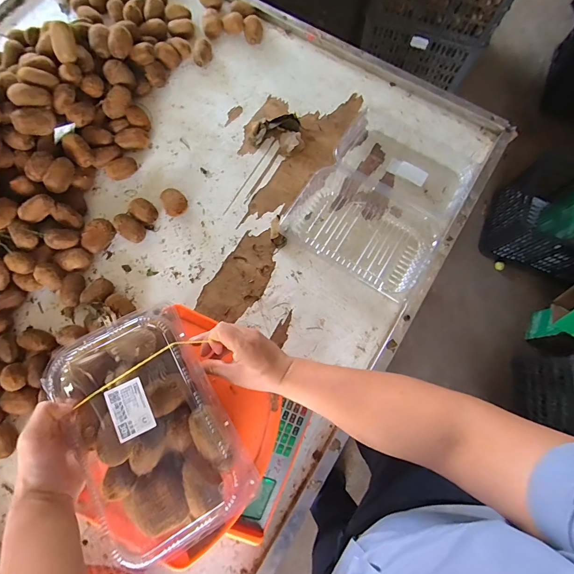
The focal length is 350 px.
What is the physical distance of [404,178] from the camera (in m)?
0.722

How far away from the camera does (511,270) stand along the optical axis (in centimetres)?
164.7

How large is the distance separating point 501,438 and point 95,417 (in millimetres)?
417

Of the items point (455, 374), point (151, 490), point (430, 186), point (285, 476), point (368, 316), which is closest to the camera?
point (151, 490)

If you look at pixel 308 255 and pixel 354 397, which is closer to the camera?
pixel 354 397

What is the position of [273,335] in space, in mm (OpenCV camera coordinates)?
(-27, 88, 648)

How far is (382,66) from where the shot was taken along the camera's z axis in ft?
2.630

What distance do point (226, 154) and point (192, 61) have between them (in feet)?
0.877

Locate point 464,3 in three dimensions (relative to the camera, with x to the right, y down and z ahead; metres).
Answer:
(0.646, -1.038, 1.242)

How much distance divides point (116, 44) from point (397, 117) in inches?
24.92

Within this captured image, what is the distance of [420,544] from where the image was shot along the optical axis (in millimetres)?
344

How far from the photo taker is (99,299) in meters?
0.612

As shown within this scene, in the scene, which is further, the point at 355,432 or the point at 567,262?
the point at 567,262

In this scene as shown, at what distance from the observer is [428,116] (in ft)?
2.587

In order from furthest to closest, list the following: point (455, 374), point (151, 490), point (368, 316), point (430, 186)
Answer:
point (455, 374) → point (430, 186) → point (368, 316) → point (151, 490)

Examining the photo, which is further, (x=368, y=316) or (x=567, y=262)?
(x=567, y=262)

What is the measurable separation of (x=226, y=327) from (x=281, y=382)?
0.322ft

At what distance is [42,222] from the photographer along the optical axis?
63.4 centimetres

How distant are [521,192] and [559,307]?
0.487m

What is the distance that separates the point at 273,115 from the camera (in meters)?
0.762

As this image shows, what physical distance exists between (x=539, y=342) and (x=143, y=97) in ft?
5.875

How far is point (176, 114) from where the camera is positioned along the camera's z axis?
2.487ft

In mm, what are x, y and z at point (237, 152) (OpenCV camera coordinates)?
(-109, -295, 740)
